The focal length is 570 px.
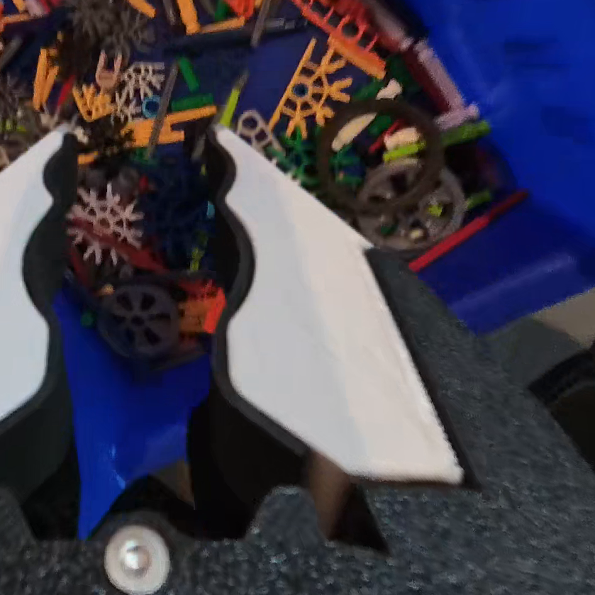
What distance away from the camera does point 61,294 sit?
24.7cm

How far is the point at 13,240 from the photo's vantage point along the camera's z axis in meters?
0.086

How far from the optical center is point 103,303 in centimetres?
24.8

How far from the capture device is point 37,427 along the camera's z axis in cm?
6.7

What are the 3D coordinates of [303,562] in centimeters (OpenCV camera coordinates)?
(-0.1, 2.3, 5.8)

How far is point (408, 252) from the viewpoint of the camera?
0.240 metres

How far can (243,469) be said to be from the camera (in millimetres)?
78

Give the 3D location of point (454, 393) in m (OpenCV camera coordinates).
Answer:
(0.017, 0.011, 0.081)

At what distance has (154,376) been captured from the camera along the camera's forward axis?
27.0cm

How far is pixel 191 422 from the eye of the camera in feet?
0.783

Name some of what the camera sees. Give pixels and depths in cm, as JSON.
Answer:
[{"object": "dark wheel", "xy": [140, 317], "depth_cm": 25.5}, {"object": "white snowflake connector", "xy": [105, 223], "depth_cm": 23.6}]
